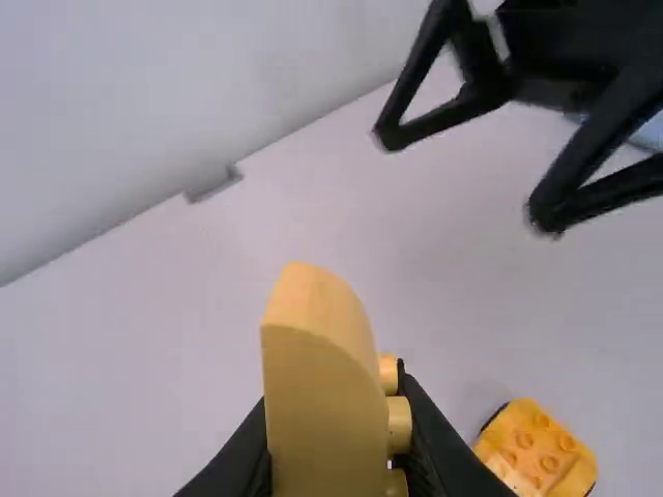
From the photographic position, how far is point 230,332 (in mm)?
328

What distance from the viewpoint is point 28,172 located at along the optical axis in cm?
36.4

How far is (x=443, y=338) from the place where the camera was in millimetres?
310

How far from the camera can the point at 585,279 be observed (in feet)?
1.092

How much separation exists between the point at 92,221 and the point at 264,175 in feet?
0.617

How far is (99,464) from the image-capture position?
0.888ft

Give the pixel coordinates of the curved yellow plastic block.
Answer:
(319, 415)

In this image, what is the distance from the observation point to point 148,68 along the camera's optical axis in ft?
1.241

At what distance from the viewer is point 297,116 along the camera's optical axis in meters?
0.517

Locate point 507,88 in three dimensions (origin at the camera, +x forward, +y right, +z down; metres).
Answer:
(0.210, 0.087, -0.086)

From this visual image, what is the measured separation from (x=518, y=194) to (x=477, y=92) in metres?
0.225

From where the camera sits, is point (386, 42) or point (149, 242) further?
point (386, 42)

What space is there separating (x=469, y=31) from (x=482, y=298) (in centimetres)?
20.7

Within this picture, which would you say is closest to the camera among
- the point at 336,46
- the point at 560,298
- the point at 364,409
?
the point at 364,409

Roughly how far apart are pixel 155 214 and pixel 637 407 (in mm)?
449

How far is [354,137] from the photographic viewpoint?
1.593ft

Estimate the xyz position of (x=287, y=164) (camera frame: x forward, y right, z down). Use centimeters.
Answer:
(46.4, -6.1, -10.1)

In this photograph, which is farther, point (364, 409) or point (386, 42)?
point (386, 42)
